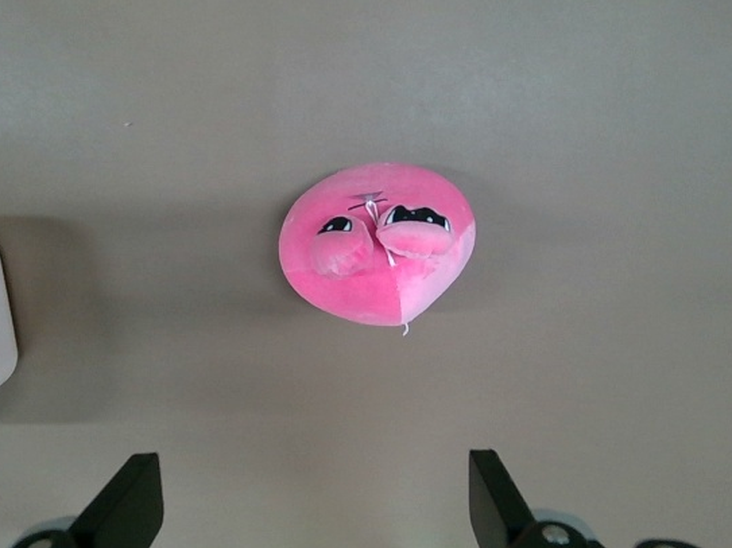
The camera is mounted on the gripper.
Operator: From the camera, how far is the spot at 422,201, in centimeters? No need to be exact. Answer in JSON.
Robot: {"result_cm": 44}
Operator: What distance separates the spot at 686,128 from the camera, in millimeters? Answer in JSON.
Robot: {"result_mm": 546}
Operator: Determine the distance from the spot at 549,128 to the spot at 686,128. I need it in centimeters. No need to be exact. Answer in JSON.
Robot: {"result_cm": 14}
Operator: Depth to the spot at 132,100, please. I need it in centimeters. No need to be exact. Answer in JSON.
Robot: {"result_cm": 54}
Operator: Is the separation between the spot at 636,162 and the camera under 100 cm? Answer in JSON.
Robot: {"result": true}
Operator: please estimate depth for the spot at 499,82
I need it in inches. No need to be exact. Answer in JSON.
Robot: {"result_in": 21}
